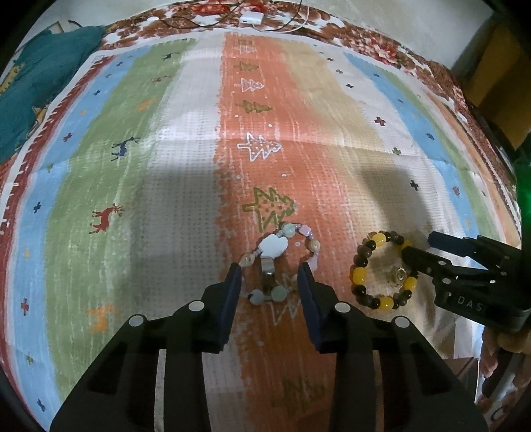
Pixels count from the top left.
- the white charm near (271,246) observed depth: 6 inches
